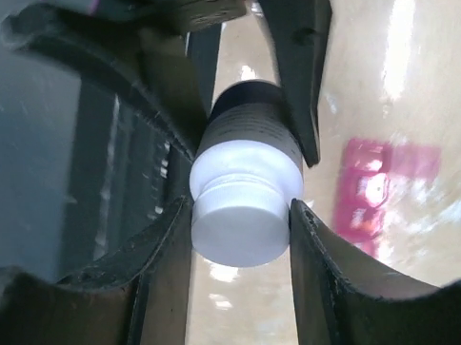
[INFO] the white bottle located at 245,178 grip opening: 0.05 meters
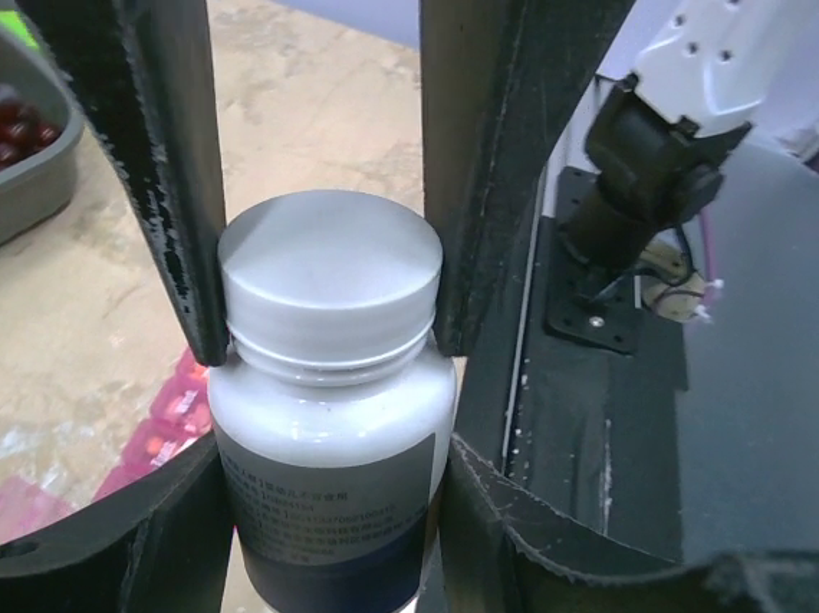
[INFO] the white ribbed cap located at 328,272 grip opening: 0.03 meters
